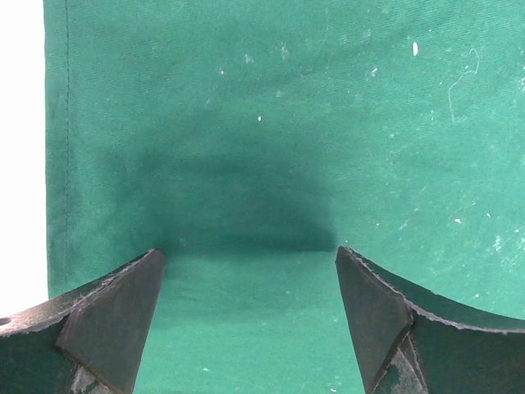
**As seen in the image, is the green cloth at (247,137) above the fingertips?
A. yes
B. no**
A

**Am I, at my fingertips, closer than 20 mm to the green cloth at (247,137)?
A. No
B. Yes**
A

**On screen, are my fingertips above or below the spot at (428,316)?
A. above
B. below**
A

